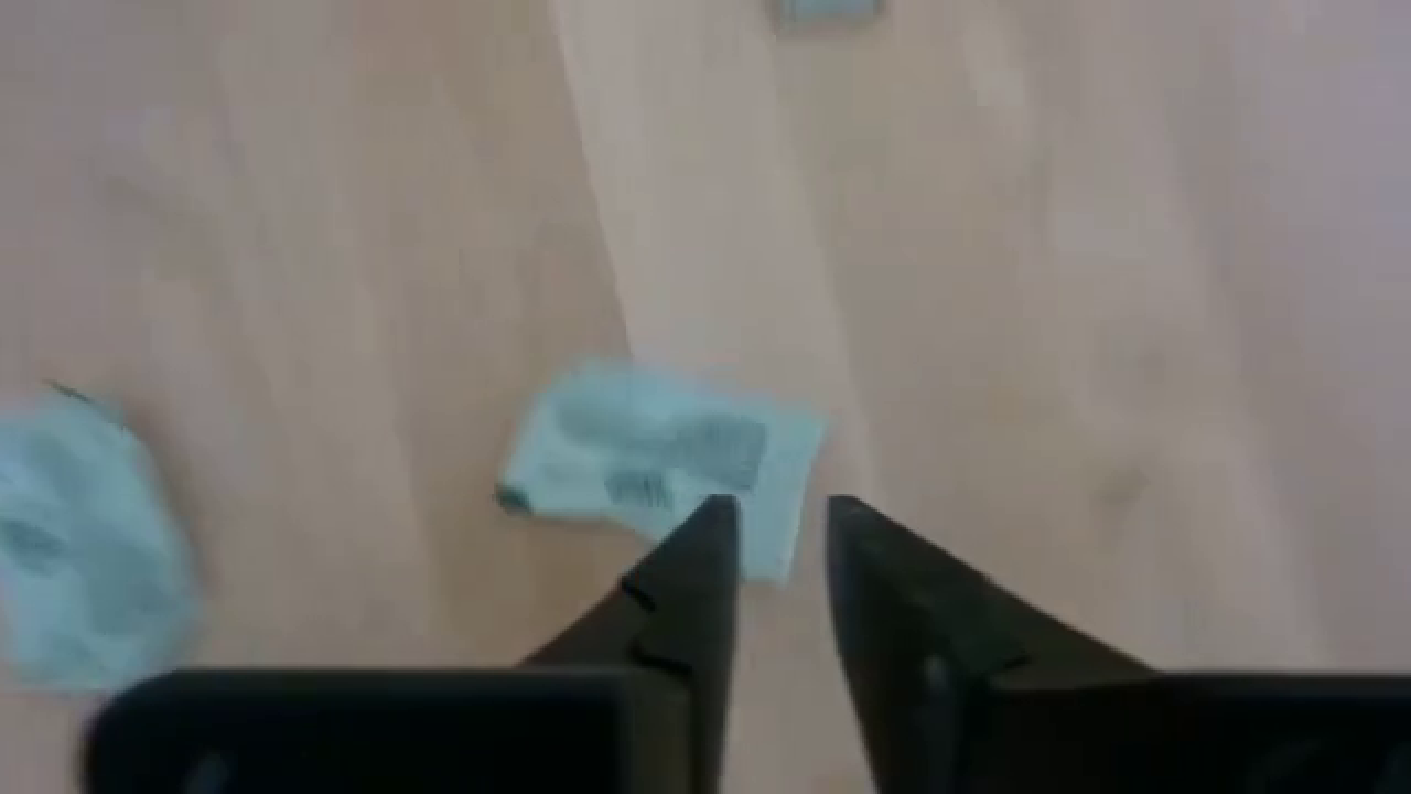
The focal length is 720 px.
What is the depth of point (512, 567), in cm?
13.7
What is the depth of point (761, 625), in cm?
14.1
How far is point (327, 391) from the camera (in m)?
0.136
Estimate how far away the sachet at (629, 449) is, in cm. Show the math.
Real size ≈ 5.8 cm
Opposite edges: (525, 418), (804, 502)
Apparent size = √((804 - 525)² + (502 - 418)²) = 291 px
Depth = focal length × real size / apparent size = 720 × 5.8 / 291 = 14.4 cm
